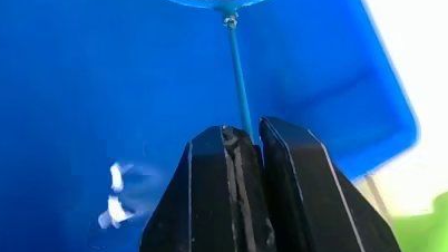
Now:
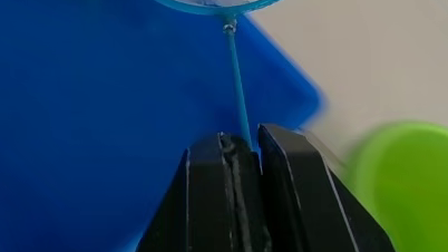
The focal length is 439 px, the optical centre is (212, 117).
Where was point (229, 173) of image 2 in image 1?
on the gripper
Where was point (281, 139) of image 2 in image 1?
on the gripper
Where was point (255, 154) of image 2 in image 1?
on the gripper
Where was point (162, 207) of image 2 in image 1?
on the gripper
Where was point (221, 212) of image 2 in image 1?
on the gripper
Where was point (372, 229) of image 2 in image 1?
on the gripper
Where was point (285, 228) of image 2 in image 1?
on the gripper
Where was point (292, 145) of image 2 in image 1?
on the gripper
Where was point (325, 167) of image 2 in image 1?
on the gripper
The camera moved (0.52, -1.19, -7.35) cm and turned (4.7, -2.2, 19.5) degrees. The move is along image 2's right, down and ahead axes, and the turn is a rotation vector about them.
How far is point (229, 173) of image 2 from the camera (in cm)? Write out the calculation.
In image 1: it moves with the camera, so can't triangulate
Estimated depth ≈ 7.2 cm
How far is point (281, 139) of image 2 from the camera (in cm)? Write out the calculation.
In image 1: it moves with the camera, so can't triangulate
Estimated depth ≈ 8.0 cm
